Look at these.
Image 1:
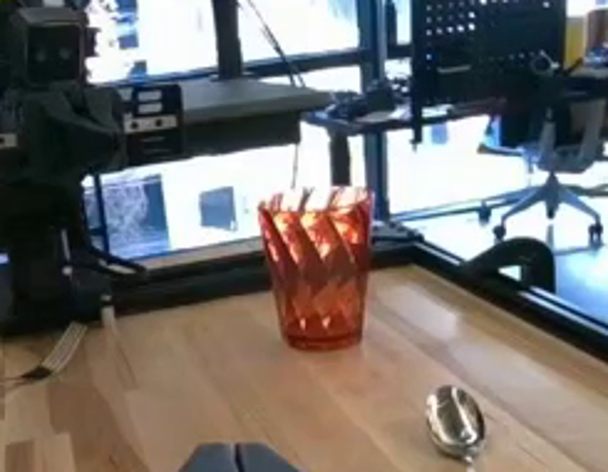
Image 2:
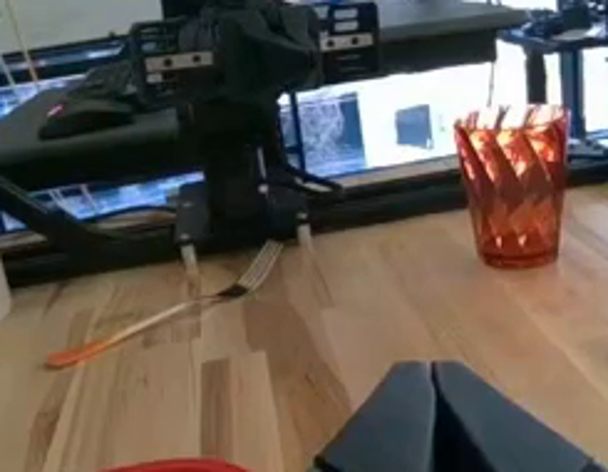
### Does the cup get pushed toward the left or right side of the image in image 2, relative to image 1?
Right

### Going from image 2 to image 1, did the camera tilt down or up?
Up

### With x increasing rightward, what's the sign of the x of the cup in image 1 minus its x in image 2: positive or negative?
Negative

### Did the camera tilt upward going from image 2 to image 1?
Yes

